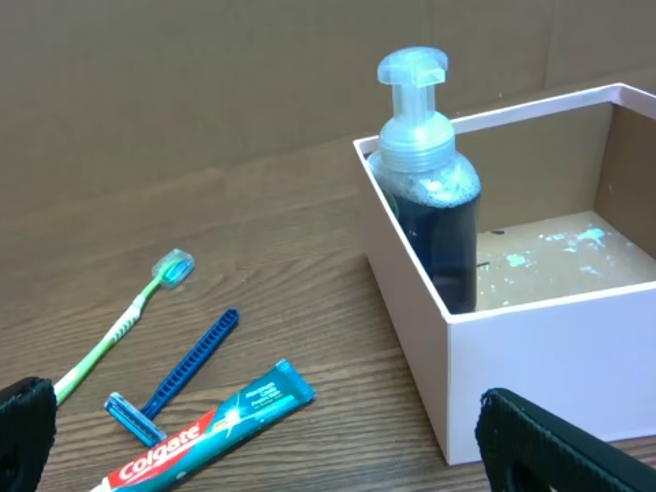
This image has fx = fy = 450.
how far sideways is the bottle from the tool tip
(Unit: meters) Round it.
right 0.09 metres
how much to nudge the hand left or right for the box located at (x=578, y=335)
(Unit: meters) Round it.
right 0.13 metres
Measured only along the gripper's pointing direction, how far away from the fingertips is the box in meters? Round it.
~0.07 metres
